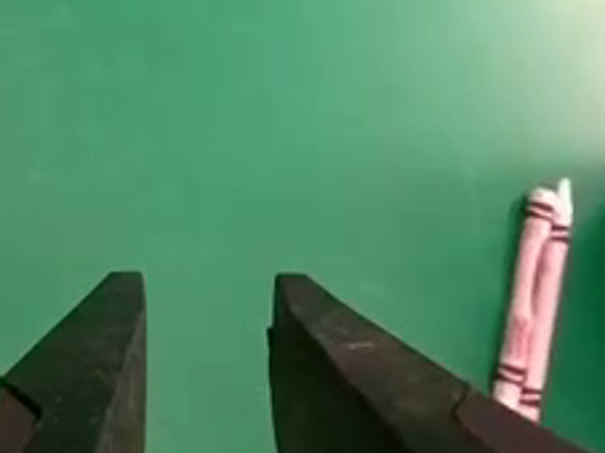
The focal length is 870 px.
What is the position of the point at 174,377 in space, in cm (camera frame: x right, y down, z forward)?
(-4.1, 4.7, 27.5)

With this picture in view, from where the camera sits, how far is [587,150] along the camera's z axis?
35.9cm

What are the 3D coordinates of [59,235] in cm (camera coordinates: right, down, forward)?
(-7.6, 0.3, 26.3)

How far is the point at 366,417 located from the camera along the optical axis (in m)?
0.077

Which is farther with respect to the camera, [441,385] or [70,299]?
[70,299]

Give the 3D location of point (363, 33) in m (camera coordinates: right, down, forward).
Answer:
(0.021, -0.070, 0.321)

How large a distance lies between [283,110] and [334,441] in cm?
22.6

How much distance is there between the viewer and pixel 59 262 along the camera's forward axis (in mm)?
262

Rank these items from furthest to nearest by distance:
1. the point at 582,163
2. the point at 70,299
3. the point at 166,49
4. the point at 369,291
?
the point at 582,163, the point at 369,291, the point at 166,49, the point at 70,299

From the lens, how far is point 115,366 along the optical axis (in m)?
0.078

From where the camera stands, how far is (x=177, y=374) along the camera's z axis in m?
0.275

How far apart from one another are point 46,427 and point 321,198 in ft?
0.795

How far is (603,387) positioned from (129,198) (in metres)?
0.192

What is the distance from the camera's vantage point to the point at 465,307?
32.6cm

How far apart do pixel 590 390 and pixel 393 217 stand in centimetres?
10.0

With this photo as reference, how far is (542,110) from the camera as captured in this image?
1.155ft

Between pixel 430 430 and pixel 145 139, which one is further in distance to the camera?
pixel 145 139

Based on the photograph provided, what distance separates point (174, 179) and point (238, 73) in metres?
0.045

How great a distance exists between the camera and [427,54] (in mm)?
332

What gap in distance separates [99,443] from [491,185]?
286 mm

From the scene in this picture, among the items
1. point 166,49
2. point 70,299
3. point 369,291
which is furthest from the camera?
point 369,291

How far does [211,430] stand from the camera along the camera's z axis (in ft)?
0.914
